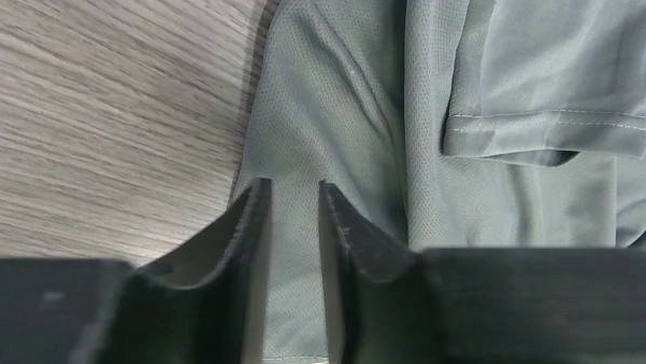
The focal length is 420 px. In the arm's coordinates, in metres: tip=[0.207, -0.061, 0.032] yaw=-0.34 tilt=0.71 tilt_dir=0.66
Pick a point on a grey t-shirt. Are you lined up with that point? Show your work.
Grey t-shirt: pixel (454, 74)
Going straight down, the gripper lands at: (272, 172)
Offset right in the picture ≈ 0.084 m
Offset up in the picture ≈ 0.034 m
Picture right, in the arm's axes = (cos(yaw), sin(yaw)) = (cos(-0.34), sin(-0.34)) = (0.943, -0.333)
Picture up, in the arm's axes = (-sin(yaw), cos(yaw)) = (0.333, 0.943)
Move = offset right × picture right + offset up × picture up = 0.084 × (0.943, -0.333) + 0.034 × (0.333, 0.943) = (0.091, 0.004) m
Goal = tip + move = (0.207, -0.061) + (0.091, 0.004) = (0.298, -0.057) m
Distance to move = √(0.091² + 0.004²) = 0.091 m
Lined up (within 0.02 m)? 0.091 ≥ 0.02, so no
